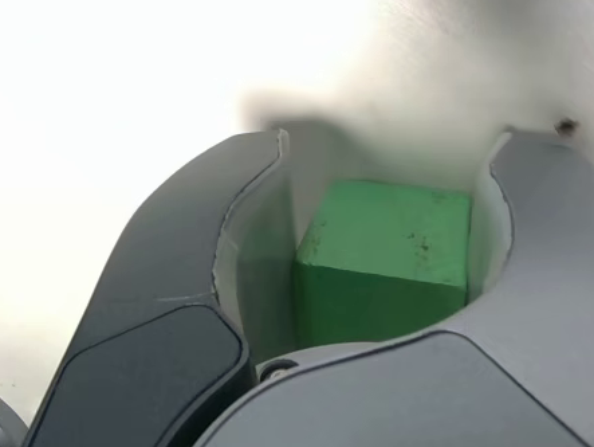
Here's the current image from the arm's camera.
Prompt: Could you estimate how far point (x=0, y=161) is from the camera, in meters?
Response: Approx. 0.199m

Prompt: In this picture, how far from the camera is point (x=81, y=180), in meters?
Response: Approx. 0.190m

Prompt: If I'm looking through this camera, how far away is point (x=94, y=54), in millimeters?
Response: Approx. 157mm

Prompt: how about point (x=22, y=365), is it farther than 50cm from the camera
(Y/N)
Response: N

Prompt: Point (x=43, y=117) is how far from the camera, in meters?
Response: Approx. 0.178m

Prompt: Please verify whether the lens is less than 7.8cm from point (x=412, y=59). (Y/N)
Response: N

